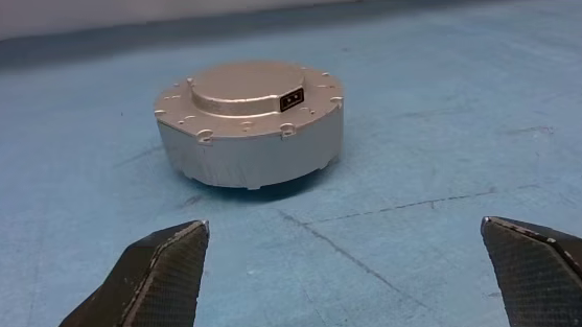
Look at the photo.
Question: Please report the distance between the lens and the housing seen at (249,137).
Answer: 18.9 cm

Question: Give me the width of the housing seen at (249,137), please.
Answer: 9.4 cm

